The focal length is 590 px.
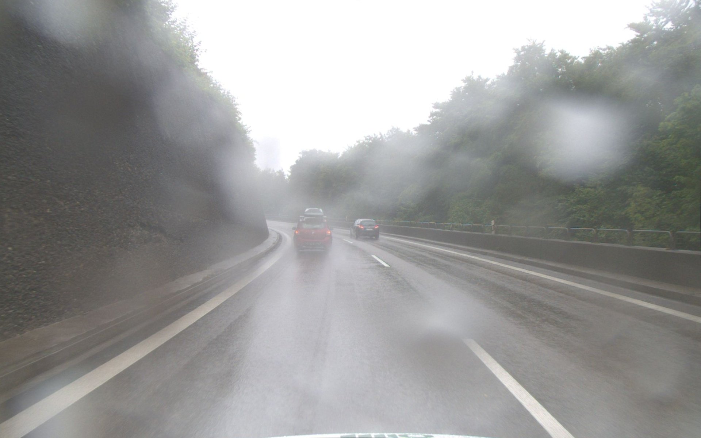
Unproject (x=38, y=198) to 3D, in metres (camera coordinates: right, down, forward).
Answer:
(-4.37, -0.22, 8.11)

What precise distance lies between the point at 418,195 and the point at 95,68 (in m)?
57.5

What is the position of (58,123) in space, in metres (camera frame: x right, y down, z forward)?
(-4.68, -1.38, 9.27)

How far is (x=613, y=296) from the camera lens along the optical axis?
39.9 feet

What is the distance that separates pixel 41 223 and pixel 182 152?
946 cm

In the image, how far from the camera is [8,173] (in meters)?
7.36

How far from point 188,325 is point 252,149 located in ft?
130

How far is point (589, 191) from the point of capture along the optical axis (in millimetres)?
29469

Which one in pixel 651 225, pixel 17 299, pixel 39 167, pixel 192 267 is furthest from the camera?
pixel 651 225

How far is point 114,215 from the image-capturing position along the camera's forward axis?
34.4 ft

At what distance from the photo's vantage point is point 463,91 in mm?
65926

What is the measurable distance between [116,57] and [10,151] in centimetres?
597

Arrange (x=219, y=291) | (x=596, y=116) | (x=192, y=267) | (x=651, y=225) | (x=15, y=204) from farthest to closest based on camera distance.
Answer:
(x=596, y=116), (x=651, y=225), (x=192, y=267), (x=219, y=291), (x=15, y=204)

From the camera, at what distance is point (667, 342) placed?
24.5ft

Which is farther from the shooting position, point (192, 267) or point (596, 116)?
point (596, 116)

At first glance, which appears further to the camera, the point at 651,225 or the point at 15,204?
the point at 651,225

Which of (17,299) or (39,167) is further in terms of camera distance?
(39,167)

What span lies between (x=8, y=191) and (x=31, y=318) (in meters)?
1.56

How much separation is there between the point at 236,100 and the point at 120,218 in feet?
67.9

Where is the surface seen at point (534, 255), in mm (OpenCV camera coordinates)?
(6611, 1418, 21861)

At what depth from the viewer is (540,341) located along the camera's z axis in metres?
7.65

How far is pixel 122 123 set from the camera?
12205 mm

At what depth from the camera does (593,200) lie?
2980 centimetres
